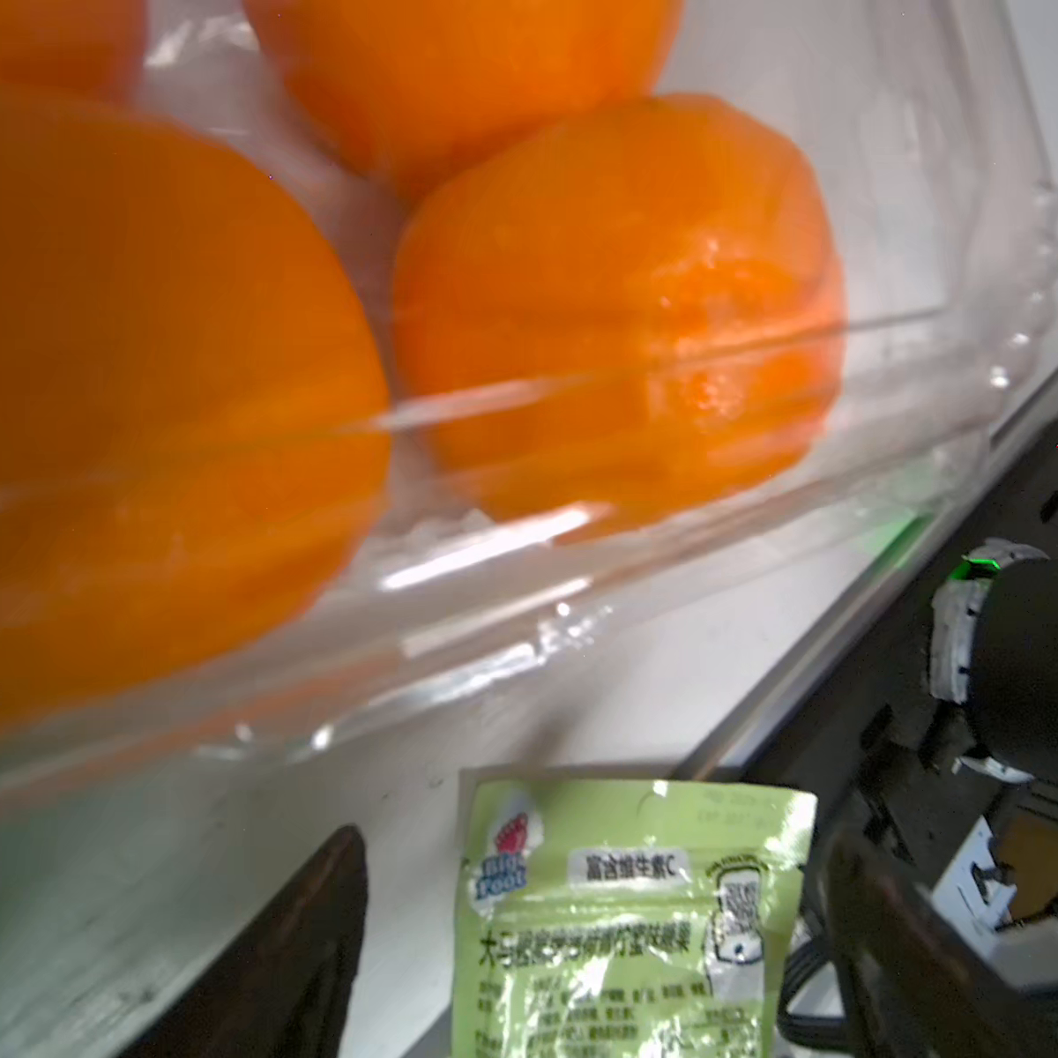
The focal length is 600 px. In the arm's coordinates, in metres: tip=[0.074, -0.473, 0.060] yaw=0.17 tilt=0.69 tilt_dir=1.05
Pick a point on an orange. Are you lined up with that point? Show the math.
Orange: at (621, 270)
Going straight down, the gripper lands at: (499, 764)
Error right in the image ≈ -0.003 m
Error up in the image ≈ 0.082 m
Image right, in the arm's axes = (cos(yaw), sin(yaw)) = (cos(0.17), sin(0.17)) = (0.986, 0.169)
Image up, in the arm's axes = (-sin(yaw), cos(yaw)) = (-0.169, 0.986)
Move = error right * image right + error up * image up = -0.003 * (0.986, 0.169) + 0.082 * (-0.169, 0.986) = (-0.017, 0.080) m
New position = tip + move = (0.074, -0.473) + (-0.017, 0.080) = (0.057, -0.393) m
Distance to move = sqrt((-0.017)^2 + 0.080^2) = 0.082 m
Lined up (within 0.02 m)? 0.082 >= 0.02, so no
